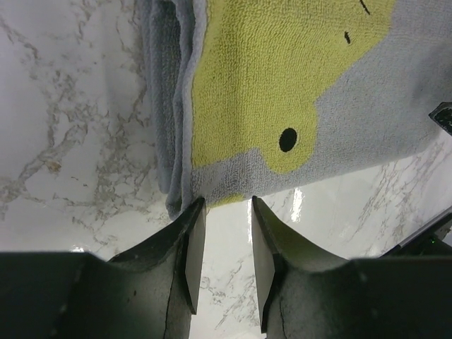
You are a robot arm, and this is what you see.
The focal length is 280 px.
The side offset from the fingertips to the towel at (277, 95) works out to 2.6 cm to the right.
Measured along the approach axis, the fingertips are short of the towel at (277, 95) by 4.1 cm.
